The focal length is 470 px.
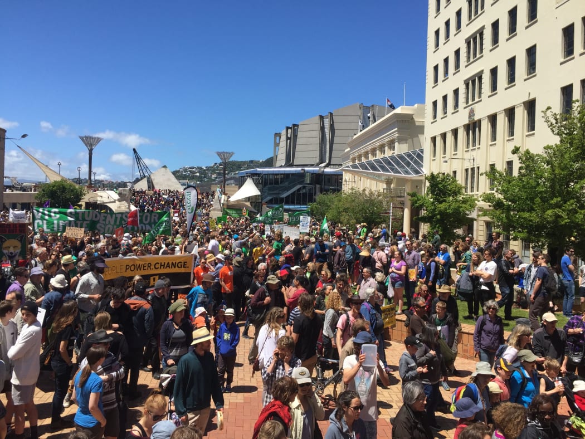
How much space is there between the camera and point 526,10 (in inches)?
964

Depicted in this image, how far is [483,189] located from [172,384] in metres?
27.3

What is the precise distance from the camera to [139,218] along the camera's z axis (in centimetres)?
2048

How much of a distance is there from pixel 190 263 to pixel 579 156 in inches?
497

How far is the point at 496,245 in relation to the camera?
15.6 metres

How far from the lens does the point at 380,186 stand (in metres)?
50.8

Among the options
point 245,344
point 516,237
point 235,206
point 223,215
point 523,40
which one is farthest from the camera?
point 235,206

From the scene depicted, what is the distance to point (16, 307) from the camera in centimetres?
629

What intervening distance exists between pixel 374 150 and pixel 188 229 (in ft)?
130

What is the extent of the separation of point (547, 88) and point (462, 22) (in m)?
12.3

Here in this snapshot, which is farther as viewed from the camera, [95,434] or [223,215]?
[223,215]

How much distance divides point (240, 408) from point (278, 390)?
315cm

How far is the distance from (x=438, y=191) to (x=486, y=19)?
12.6 metres

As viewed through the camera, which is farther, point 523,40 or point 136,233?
point 523,40

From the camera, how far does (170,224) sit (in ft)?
67.9

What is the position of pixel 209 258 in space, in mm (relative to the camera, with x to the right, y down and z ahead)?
(-2114, 997, 12047)

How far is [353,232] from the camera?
3186cm

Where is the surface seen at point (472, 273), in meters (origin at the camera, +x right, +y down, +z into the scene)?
(4.13, 1.25, 10.91)

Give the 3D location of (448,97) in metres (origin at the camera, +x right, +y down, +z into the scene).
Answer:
(11.36, -8.89, 34.50)

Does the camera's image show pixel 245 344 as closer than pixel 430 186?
Yes

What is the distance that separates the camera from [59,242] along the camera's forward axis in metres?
16.0

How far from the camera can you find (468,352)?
9.80 m

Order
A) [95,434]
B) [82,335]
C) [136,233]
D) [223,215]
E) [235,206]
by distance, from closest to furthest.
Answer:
[95,434] → [82,335] → [136,233] → [223,215] → [235,206]
